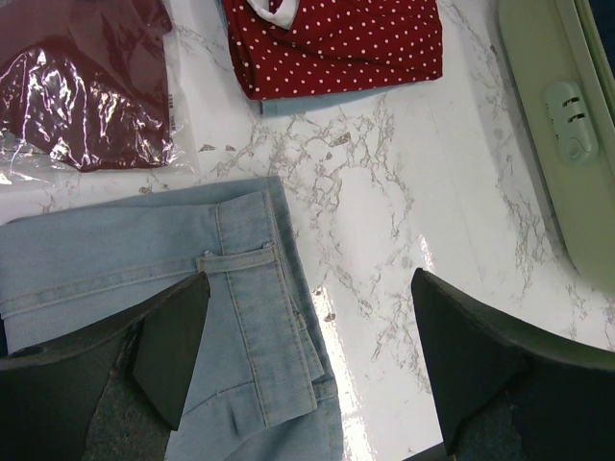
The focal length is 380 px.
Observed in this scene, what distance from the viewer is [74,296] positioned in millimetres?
257

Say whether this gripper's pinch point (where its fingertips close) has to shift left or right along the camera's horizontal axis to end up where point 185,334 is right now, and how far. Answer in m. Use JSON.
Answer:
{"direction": "left", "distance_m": 0.040}

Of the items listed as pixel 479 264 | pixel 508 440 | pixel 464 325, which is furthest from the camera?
pixel 479 264

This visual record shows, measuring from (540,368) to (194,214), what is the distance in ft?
0.835

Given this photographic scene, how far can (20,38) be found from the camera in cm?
25.5

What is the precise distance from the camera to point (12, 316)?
0.245 meters

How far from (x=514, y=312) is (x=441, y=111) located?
22.7cm

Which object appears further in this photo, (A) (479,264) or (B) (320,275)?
(A) (479,264)

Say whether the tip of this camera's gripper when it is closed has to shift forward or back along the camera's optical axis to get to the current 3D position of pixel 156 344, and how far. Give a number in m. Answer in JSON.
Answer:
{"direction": "back", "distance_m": 0.049}

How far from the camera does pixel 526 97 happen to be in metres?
0.406

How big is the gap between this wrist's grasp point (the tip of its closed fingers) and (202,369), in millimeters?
174

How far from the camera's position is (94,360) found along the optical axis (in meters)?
0.072

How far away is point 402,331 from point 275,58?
267 millimetres

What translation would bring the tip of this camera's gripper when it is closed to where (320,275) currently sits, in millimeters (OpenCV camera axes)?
(8, 20, 189)

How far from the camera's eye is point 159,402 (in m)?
0.102

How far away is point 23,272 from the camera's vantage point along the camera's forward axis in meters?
0.251

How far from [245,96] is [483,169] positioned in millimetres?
263

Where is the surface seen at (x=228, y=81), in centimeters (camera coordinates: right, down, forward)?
(-7.7, -13.8, 34.2)

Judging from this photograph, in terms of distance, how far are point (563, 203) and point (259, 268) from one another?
0.318 metres

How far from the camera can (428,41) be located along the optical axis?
358 mm

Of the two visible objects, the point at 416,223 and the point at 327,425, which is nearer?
the point at 327,425

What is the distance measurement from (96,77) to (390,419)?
36.9cm

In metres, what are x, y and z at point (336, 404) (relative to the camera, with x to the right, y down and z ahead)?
(0.019, 0.139, 0.301)

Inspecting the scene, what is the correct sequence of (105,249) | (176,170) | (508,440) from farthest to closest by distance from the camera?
(176,170)
(105,249)
(508,440)

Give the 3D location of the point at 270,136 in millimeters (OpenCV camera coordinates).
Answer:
(-39, -87, 345)

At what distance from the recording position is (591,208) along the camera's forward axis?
0.351 m

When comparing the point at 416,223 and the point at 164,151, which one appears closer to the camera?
the point at 164,151
